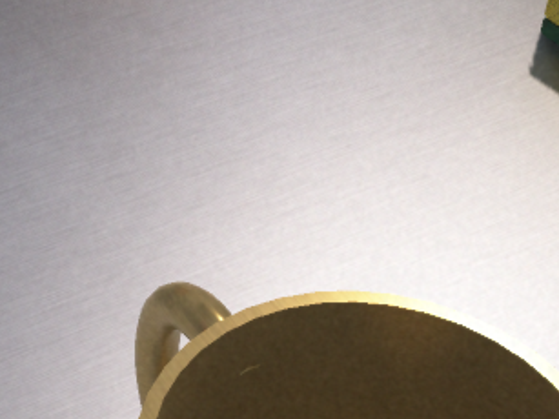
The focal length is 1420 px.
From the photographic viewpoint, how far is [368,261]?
0.413 m

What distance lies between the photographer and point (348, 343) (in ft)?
0.914

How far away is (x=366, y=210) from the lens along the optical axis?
43.0 centimetres

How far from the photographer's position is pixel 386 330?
276 mm

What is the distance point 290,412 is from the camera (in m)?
0.289

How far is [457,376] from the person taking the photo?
0.277 meters

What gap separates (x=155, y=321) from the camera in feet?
0.973
